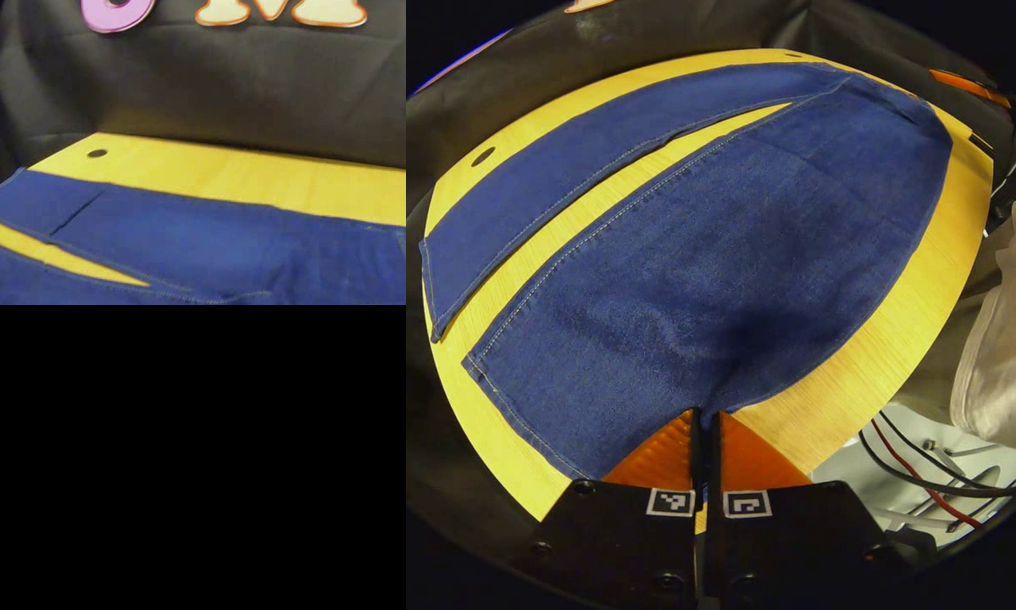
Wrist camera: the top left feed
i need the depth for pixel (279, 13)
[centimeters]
That's 62.3 centimeters.
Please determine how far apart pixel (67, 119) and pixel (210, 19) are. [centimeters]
Roughly 51.7 centimeters.
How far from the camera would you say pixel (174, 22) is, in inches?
Looks like 27.7 inches.
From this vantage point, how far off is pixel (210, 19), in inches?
26.6 inches from the camera.
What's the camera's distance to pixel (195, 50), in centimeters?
I'd say 71.7 centimeters.
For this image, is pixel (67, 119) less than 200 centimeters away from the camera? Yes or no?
Yes.
